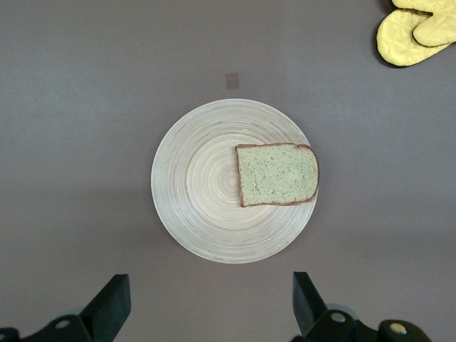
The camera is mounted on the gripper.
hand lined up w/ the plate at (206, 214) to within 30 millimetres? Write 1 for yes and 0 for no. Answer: 0
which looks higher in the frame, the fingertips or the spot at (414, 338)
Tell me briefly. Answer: In the frame, the fingertips appear higher than the spot at (414, 338).
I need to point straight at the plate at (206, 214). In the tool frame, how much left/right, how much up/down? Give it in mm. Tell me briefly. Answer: It's 36 millimetres left and 46 millimetres down.
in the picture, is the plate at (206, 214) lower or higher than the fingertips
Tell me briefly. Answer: The plate at (206, 214) is higher in the picture.
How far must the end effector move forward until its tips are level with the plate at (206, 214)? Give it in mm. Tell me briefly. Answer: 363 millimetres more.
